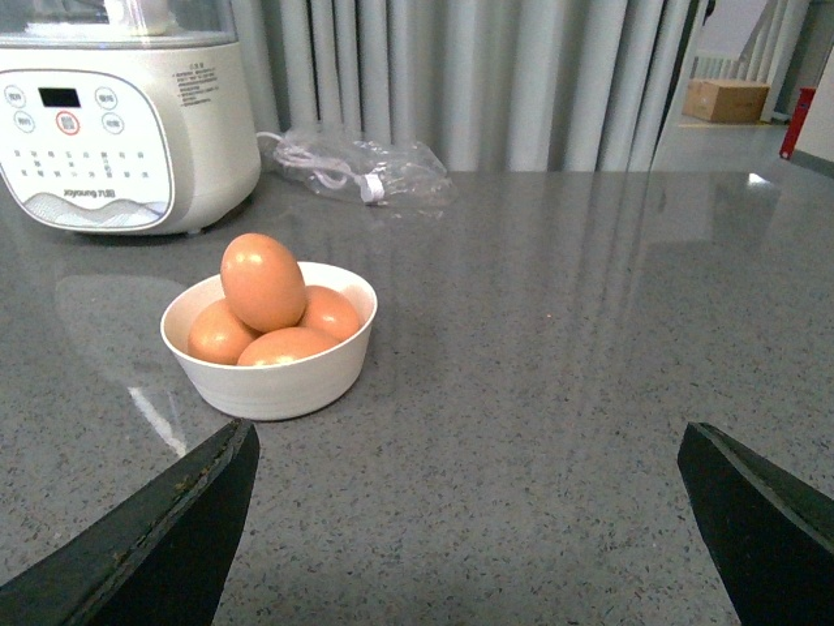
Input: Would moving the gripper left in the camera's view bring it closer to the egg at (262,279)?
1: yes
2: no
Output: 1
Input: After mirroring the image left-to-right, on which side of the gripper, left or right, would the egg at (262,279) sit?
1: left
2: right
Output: 2
